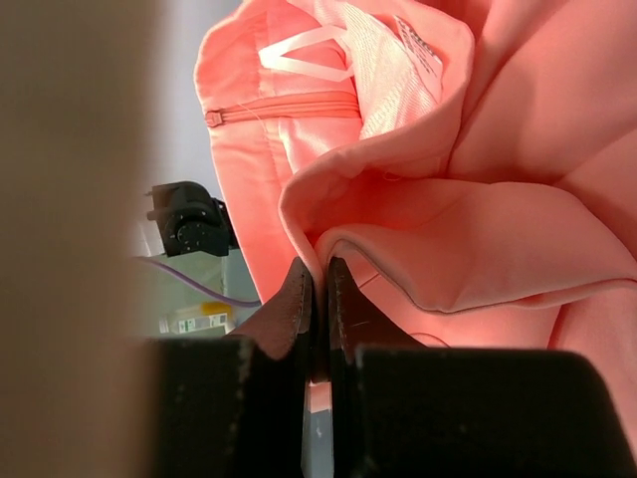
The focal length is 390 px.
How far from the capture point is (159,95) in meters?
0.629

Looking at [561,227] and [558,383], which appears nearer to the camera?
[558,383]

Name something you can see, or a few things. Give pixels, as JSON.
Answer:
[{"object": "white label", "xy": [418, 52]}, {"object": "skirt", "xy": [488, 234]}]

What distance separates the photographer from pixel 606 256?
0.134 m

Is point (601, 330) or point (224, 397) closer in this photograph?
point (224, 397)

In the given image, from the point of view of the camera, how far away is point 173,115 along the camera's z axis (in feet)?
2.162

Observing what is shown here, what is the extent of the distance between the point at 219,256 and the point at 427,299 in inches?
14.14

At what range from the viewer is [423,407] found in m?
0.035

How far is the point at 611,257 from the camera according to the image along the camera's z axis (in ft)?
0.439

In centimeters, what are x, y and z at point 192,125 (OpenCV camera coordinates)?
(-24.8, -18.7, 68.3)

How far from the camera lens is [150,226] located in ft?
1.500

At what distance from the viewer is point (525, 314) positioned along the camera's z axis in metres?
0.168

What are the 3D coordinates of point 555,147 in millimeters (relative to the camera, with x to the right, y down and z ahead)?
(89, -33, 154)

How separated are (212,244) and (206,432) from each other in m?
0.443

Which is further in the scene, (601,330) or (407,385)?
(601,330)

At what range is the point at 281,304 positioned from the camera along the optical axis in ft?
0.343

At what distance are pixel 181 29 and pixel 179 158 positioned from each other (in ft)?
0.726
